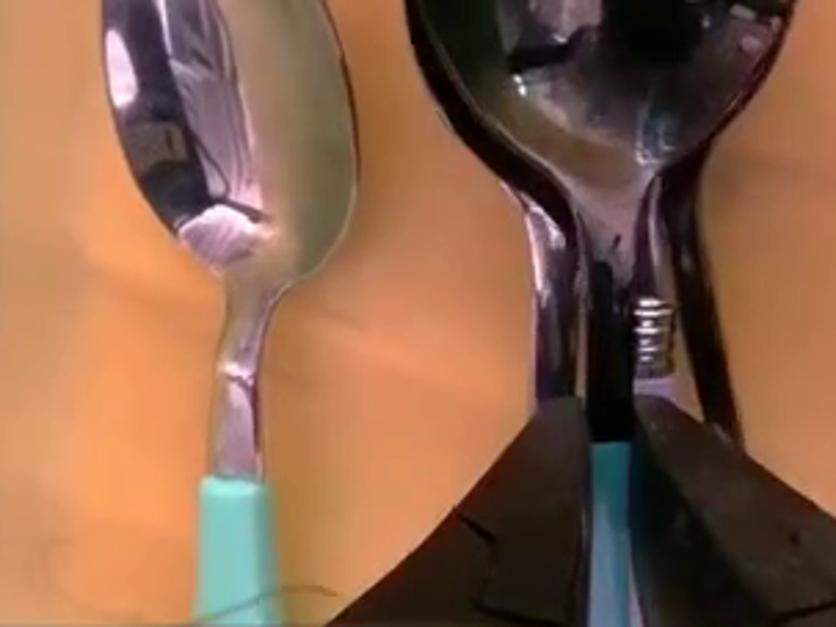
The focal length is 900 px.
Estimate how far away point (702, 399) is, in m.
0.12
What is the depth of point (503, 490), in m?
0.08
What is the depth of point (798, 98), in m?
0.12
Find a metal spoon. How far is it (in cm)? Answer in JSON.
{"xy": [222, 48], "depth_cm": 11.5}
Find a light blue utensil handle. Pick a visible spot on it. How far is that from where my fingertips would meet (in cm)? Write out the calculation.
Where the fingertips would meet: pixel (626, 451), depth ≈ 10.9 cm
Light blue utensil handle: pixel (241, 603), depth ≈ 13.8 cm
Forward = object depth − fingertip depth = 13.8 − 10.9 = 2.9 cm
Right of the fingertips ≈ -5.6 cm
Down from the fingertips ≈ 2.9 cm
Straight-line distance = √(forward² + right² + down²) = √(2.9² + (-5.6)² + 2.9²) = 6.9 cm
